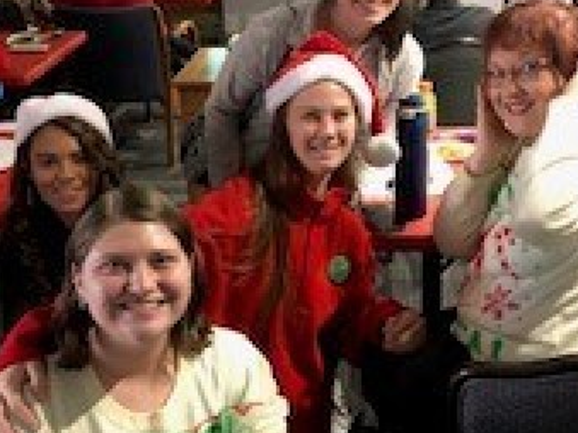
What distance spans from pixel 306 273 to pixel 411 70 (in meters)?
0.80

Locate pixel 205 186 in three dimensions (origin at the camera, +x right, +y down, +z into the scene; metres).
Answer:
(-0.23, -0.08, 2.63)

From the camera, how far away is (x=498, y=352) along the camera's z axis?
1.80 meters

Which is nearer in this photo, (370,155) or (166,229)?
(166,229)

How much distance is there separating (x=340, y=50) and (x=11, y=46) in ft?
7.47

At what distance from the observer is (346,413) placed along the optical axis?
101 inches

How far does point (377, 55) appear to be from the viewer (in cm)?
239

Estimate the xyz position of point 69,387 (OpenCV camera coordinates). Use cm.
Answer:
(-31, 24, 136)

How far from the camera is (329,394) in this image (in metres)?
2.03

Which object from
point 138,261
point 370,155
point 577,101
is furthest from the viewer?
point 370,155

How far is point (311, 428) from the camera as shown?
198 cm

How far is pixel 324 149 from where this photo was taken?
1.80 meters

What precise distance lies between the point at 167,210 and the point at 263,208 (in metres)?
0.45

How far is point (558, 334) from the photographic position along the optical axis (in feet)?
5.54

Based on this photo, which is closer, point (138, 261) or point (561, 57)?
point (138, 261)

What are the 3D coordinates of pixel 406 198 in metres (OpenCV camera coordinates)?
(0.26, -0.04, 2.13)

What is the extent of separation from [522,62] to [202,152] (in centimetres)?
101

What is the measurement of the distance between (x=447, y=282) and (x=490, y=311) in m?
1.60

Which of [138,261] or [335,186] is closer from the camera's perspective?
[138,261]

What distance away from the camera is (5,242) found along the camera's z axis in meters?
2.11

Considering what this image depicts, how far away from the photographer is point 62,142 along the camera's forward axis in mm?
2086

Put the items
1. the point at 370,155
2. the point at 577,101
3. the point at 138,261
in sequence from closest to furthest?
the point at 138,261, the point at 577,101, the point at 370,155

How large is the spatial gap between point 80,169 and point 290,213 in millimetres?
541
